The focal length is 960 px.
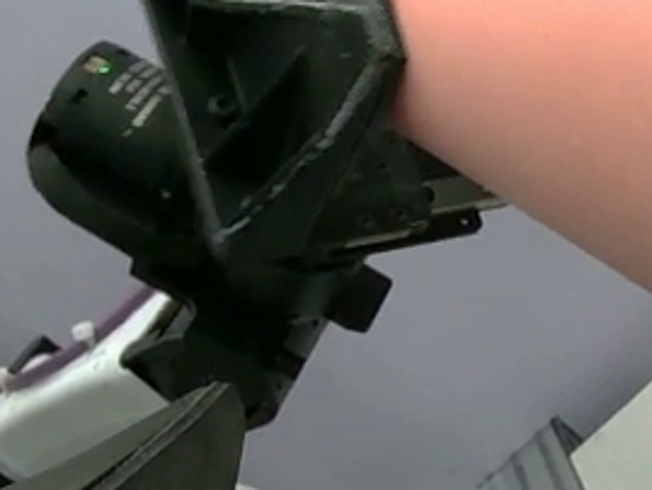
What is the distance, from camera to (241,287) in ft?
1.144

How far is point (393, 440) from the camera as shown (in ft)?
2.701

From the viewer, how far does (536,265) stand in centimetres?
77.1

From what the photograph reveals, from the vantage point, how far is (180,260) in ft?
1.141

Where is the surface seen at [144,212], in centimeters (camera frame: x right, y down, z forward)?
(-5.7, -1.1, 32.6)

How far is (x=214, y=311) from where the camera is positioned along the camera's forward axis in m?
0.366

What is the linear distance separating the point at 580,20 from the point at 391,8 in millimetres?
62

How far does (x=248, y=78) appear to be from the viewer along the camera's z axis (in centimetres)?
22.8

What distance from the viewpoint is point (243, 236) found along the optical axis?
0.749 feet

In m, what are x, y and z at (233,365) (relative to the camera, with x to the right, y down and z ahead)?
(-0.033, 0.045, 0.367)

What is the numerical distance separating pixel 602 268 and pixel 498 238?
9.4 centimetres

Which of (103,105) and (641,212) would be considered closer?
(641,212)

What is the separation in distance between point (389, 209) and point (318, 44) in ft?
0.220

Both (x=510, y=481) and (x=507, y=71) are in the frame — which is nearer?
(x=507, y=71)

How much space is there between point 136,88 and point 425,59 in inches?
6.70

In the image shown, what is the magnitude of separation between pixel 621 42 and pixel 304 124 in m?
0.111

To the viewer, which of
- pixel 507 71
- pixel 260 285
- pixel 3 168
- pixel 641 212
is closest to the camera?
pixel 641 212

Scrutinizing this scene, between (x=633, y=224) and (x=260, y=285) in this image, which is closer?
(x=633, y=224)

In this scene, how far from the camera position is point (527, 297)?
2.561 feet

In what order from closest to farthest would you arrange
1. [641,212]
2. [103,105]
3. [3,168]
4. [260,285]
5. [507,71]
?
[641,212], [507,71], [103,105], [260,285], [3,168]

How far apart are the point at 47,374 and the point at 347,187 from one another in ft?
0.912

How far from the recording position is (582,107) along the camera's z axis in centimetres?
11.4

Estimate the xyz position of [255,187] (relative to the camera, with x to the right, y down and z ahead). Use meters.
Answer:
(-0.016, -0.013, 0.232)
